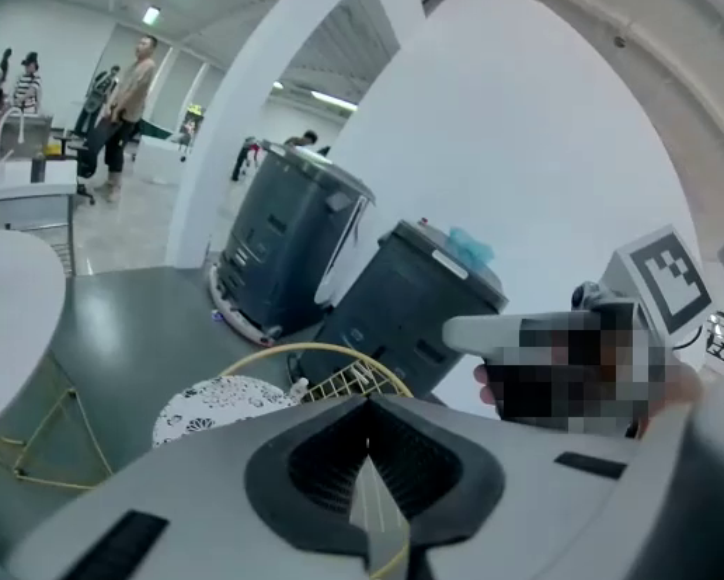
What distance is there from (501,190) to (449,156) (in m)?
0.411

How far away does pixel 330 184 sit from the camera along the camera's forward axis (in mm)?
885

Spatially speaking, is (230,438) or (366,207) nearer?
(230,438)

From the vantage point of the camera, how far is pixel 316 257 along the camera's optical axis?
1132mm

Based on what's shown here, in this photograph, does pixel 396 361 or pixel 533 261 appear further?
pixel 533 261

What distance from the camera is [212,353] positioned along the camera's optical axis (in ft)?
3.178

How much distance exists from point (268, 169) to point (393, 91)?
1.249m

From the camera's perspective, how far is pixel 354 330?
0.883 m

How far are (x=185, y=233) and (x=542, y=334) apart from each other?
1666 mm

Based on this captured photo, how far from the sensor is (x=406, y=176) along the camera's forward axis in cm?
135.7

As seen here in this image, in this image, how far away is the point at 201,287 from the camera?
1254mm

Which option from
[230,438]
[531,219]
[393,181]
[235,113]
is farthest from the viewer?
[393,181]

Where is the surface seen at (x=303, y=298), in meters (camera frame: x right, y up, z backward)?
(-0.358, -0.052, -1.285)

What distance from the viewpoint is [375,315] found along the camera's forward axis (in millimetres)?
831

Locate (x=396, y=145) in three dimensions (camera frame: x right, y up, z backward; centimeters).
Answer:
(24.5, 105.3, -135.3)

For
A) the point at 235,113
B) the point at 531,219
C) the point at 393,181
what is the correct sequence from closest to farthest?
the point at 235,113
the point at 531,219
the point at 393,181

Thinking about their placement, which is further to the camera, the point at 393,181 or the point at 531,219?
the point at 393,181

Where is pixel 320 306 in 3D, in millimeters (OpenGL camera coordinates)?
(-300, -122, -1521)

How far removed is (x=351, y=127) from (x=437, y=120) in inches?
27.34

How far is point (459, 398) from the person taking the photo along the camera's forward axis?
4.525 ft

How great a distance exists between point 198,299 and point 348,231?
41.03 inches

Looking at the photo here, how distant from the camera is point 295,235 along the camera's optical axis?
965 millimetres

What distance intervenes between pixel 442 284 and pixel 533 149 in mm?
1270
